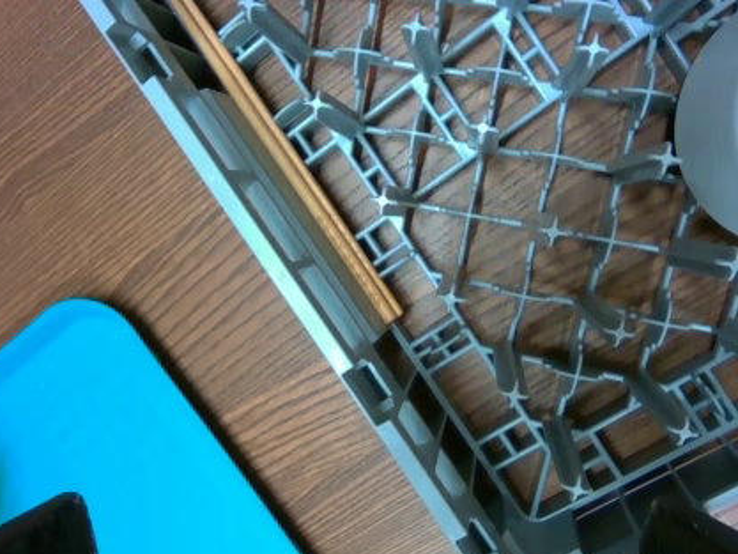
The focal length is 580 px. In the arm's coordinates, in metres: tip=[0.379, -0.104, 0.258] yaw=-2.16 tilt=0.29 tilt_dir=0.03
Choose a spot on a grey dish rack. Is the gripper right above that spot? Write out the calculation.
Grey dish rack: at (544, 533)
Going straight down, the gripper lands at: (442, 292)
Offset right in the image ≈ 0.063 m
Offset up in the image ≈ -0.134 m
Image right, in the arm's axes = (cos(yaw), sin(yaw)) = (cos(-2.16), sin(-2.16)) = (-0.556, -0.831)
Image up, in the arm's axes = (-sin(yaw), cos(yaw)) = (0.831, -0.556)
Move = offset right × image right + offset up × image up = 0.063 × (-0.556, -0.831) + (-0.134) × (0.831, -0.556) = (-0.146, 0.022) m
Target = tip + move = (0.379, -0.104) + (-0.146, 0.022) = (0.233, -0.082) m
Distance to move = √((-0.146)² + 0.022²) = 0.148 m
Lined up (within 0.02 m)? 0.148 ≥ 0.02, so no
